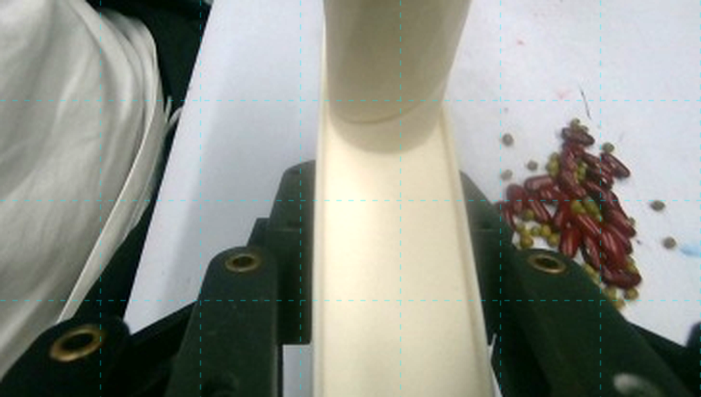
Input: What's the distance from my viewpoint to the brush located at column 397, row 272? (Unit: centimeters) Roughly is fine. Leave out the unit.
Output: 8
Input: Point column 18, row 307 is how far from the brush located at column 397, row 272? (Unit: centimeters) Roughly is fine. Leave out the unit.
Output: 17
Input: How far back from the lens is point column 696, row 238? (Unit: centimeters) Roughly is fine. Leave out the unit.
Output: 19
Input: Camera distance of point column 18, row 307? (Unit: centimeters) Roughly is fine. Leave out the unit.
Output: 17
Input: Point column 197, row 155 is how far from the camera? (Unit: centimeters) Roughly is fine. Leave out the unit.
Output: 18
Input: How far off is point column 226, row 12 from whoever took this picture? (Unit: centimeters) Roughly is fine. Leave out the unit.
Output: 24
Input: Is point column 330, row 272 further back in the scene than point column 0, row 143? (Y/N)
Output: N
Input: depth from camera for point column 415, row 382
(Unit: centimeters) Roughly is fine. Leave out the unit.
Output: 7
